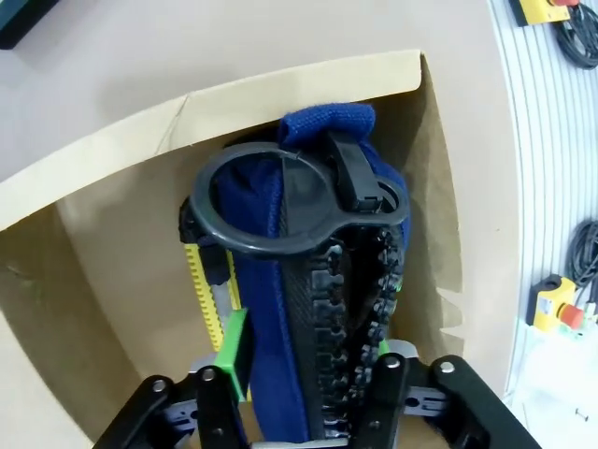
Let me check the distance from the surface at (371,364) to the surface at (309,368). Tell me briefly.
2.0 cm
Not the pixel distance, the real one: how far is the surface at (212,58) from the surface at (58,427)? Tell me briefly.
That's roughly 19.8 cm.
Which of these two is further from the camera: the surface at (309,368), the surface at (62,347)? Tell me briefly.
The more distant is the surface at (62,347).
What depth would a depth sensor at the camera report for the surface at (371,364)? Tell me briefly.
10.0 cm or so.
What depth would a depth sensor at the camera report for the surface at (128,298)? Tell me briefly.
18.3 cm from the camera.
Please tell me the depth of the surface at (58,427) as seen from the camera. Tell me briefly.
About 10.3 cm.
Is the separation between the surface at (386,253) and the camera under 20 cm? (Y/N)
Y
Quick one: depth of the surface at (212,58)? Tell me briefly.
It's 16.3 cm away.
